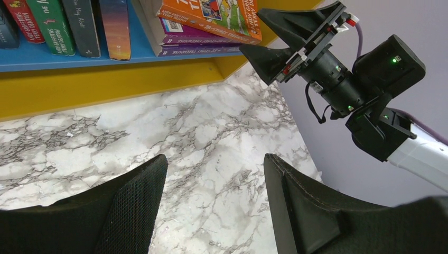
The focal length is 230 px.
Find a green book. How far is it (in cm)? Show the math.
Position in the image: (63, 46)
Edges: (41, 31), (66, 19)
Apparent span = √((66 − 41)² + (31 − 19)²) = 28 px
Real span ≈ 2.7 cm
Distance from the camera = focal length × real span / apparent span = 230 × 2.7 / 28 = 22.2 cm
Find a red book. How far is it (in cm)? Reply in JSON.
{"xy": [35, 34], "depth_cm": 23.2}
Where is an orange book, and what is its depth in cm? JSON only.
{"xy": [226, 18], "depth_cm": 36.2}
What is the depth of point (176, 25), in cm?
32.0
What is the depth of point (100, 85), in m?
0.406
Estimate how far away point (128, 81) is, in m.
0.443
